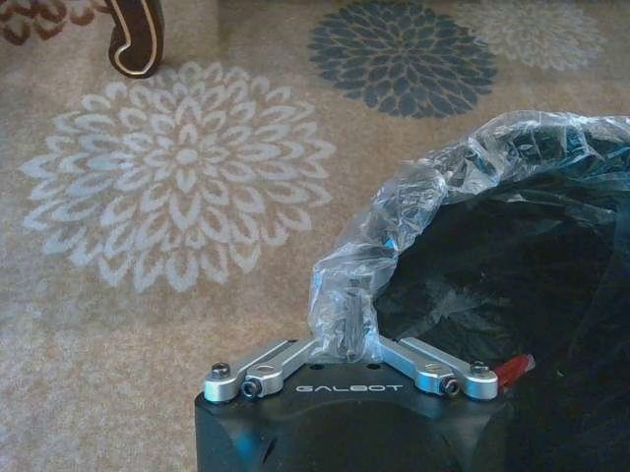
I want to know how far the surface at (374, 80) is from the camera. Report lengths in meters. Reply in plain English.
The camera sees the surface at (374, 80) at a depth of 0.726m.
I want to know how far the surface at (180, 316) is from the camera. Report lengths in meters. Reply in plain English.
The camera sees the surface at (180, 316) at a depth of 0.472m.
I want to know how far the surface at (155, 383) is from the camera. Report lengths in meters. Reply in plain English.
The camera sees the surface at (155, 383) at a depth of 0.432m.
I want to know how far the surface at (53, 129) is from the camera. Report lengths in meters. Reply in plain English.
The camera sees the surface at (53, 129) at a depth of 0.602m.
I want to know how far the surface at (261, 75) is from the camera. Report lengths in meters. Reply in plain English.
The camera sees the surface at (261, 75) at a depth of 0.706m.
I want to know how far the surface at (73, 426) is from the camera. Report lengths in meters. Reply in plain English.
The camera sees the surface at (73, 426) at a depth of 0.404m.
